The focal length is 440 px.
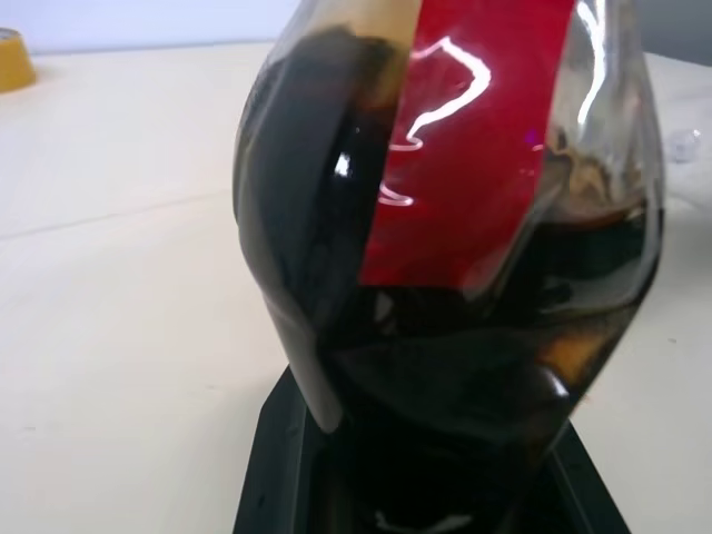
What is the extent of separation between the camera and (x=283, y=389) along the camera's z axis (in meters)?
0.071

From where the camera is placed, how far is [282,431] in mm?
63

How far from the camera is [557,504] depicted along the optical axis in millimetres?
60

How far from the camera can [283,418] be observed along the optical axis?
2.57 inches

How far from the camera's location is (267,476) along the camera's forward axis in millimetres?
58
